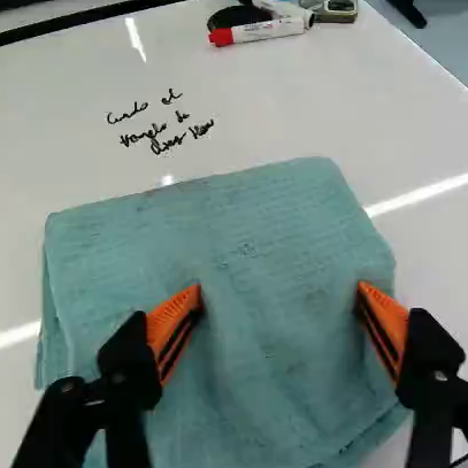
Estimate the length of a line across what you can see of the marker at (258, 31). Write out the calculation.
Actual size ≈ 12.0 cm
Endpoints: (209, 39), (302, 24)
Size in the image = √((302 - 209)² + (39 - 24)²) = 94 px
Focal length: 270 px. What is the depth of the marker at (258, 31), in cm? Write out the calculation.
Distance from the camera = focal length · actual size / size in the image = 270 · 12.0 / 94 = 34.5 cm
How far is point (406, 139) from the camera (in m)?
0.269
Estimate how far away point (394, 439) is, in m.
0.158
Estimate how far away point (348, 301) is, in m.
0.185
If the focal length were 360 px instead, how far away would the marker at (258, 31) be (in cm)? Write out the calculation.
Distance from the camera = focal length · actual size / size in the image = 360 · 12.0 / 94 = 46.0 cm
